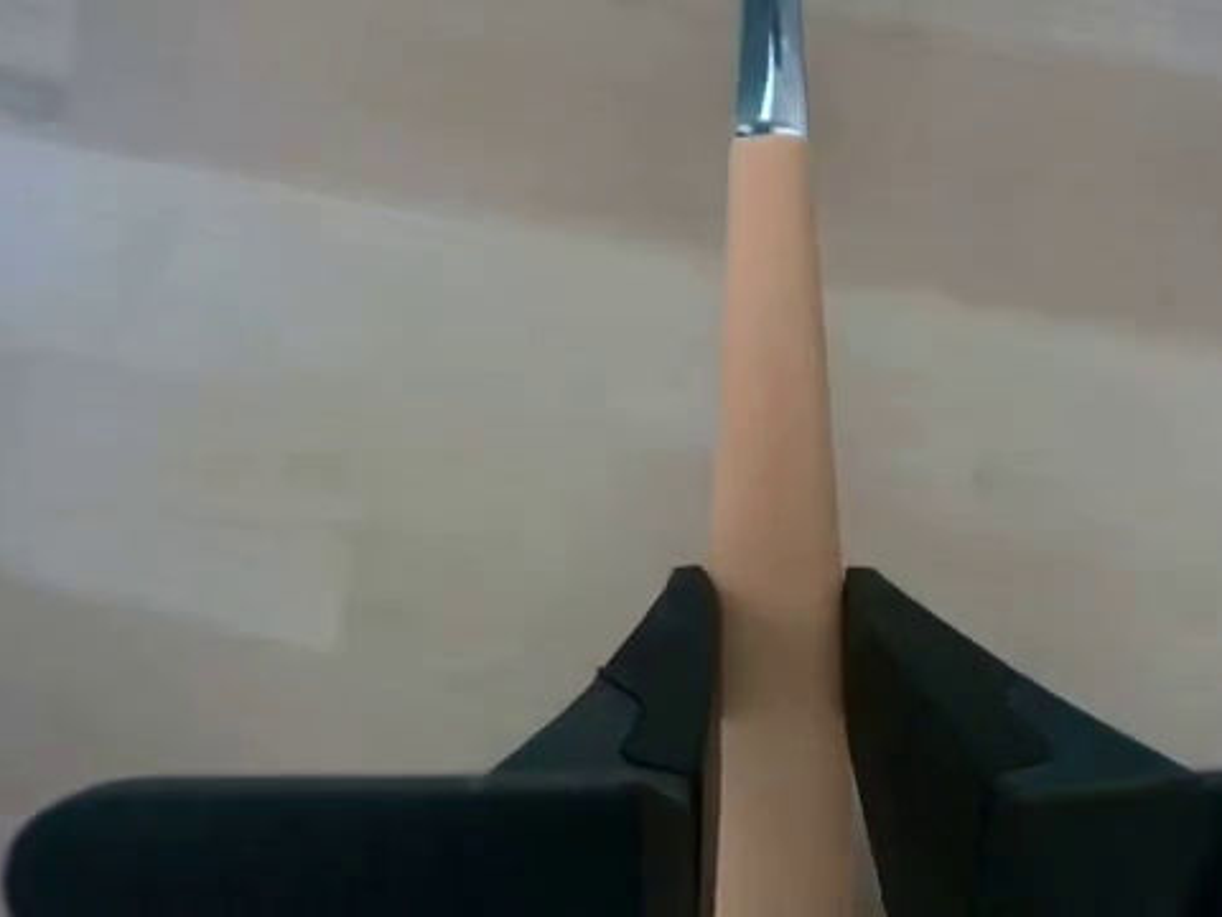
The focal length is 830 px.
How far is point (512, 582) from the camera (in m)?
0.158
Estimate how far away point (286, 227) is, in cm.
15.8
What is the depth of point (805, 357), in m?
0.104
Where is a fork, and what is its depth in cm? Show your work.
Pixel: (770, 383)
Edge pixels: (716, 460), (833, 457)
Size in the image = sqrt((833 - 716)**2 + (460 - 457)**2) = 117 px
True size ~ 1.5 cm
Distance from the camera = focal length * true size / size in the image = 830 * 1.5 / 117 = 10.6 cm
